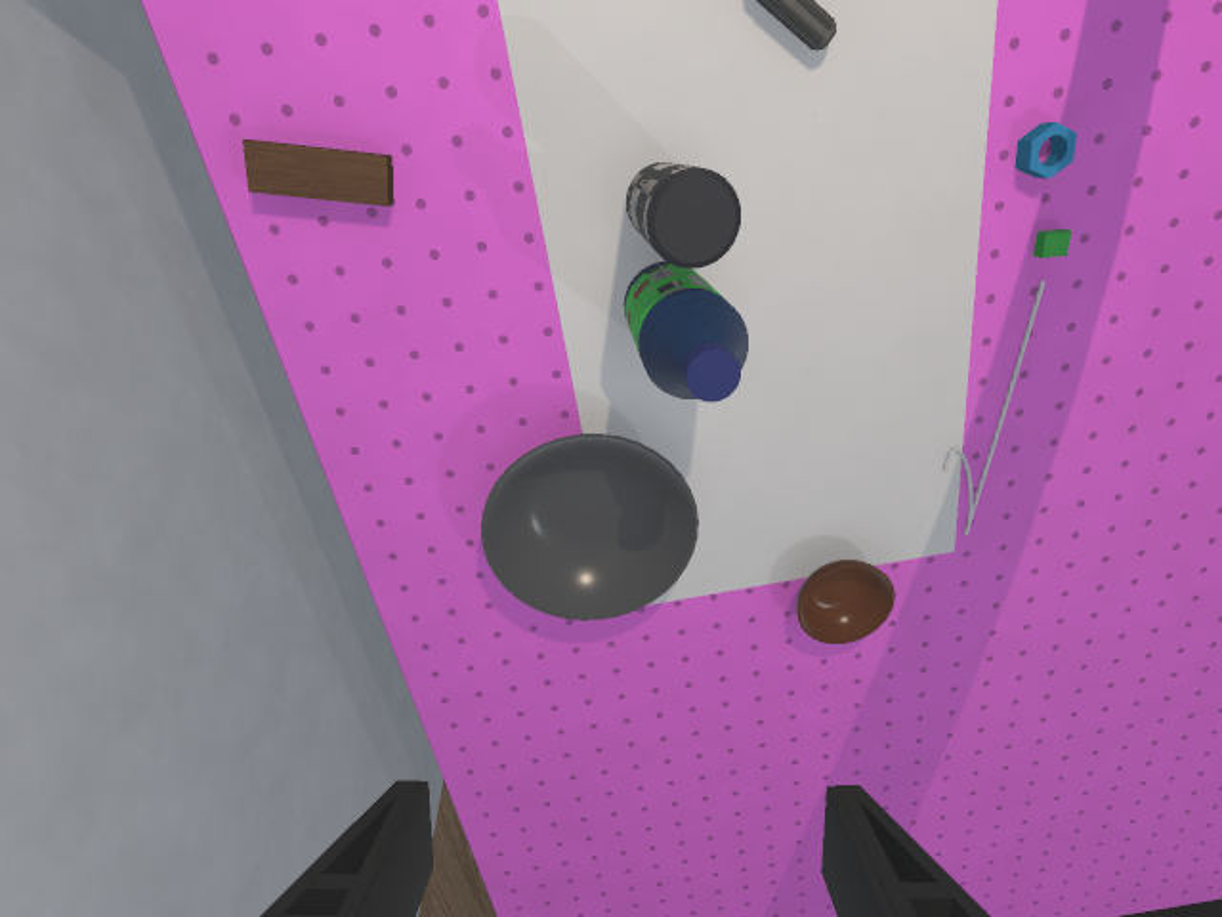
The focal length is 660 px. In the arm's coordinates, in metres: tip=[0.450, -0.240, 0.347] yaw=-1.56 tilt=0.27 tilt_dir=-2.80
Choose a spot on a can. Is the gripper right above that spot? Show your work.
Can: pixel (684, 213)
Going straight down, the gripper lands at: (575, 305)
Error right in the picture ~ 0.059 m
Error up in the picture ~ 0.078 m
Picture right, in the arm's axes = (cos(yaw), sin(yaw)) = (cos(-1.56), sin(-1.56)) = (0.011, -1.000)
Picture up, in the arm's axes = (-sin(yaw), cos(yaw)) = (1.000, 0.011)
Move = error right * picture right + error up * picture up = 0.059 * (0.011, -1.000) + 0.078 * (1.000, 0.011) = (0.079, -0.058) m
New position = tip + move = (0.450, -0.240) + (0.079, -0.058) = (0.529, -0.298) m
Length of the move = sqrt(0.079**2 + (-0.058)**2) = 0.098 m
Lined up (within 0.02 m)? 0.098 >= 0.02, so no
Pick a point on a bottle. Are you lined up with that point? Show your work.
Bottle: pixel (686, 333)
Going straight down, the gripper lands at: (575, 305)
Error right in the picture ~ 0.060 m
Error up in the picture ~ 0.014 m, after correcting for the viewing angle (in raw pixels, the point is below the landing spot)
Picture right, in the arm's axes = (cos(yaw), sin(yaw)) = (cos(-1.56), sin(-1.56)) = (0.011, -1.000)
Picture up, in the arm's axes = (-sin(yaw), cos(yaw)) = (1.000, 0.011)
Move = error right * picture right + error up * picture up = 0.060 * (0.011, -1.000) + 0.014 * (1.000, 0.011) = (0.015, -0.060) m
New position = tip + move = (0.450, -0.240) + (0.015, -0.060) = (0.465, -0.300) m
Length of the move = sqrt(0.015**2 + (-0.060)**2) = 0.062 m
Lined up (within 0.02 m)? 0.062 >= 0.02, so no
